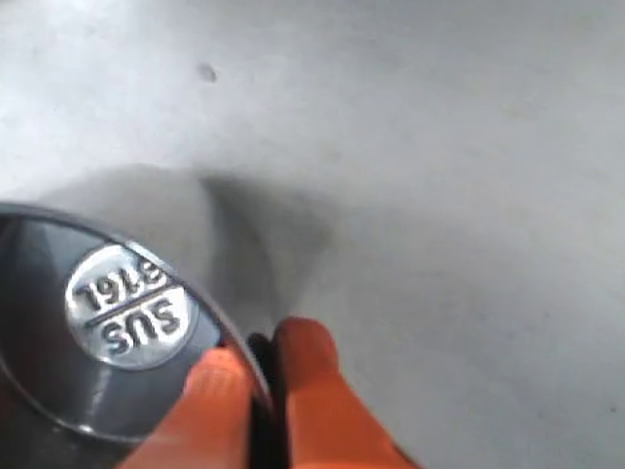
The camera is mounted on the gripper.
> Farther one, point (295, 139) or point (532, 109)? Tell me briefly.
Between point (295, 139) and point (532, 109), the one lying at greater depth is point (295, 139).
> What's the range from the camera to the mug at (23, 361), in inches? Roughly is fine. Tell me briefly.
The range from the camera to the mug at (23, 361) is 6 inches.
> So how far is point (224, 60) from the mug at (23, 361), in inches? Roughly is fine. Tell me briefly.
A string stretched from point (224, 60) to the mug at (23, 361) would measure 3 inches.
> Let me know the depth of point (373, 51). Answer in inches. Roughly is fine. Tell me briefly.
Along the camera's viewing axis, point (373, 51) is 6 inches out.
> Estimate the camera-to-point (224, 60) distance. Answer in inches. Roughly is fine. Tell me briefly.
From the viewpoint of this photo, point (224, 60) is 6 inches away.
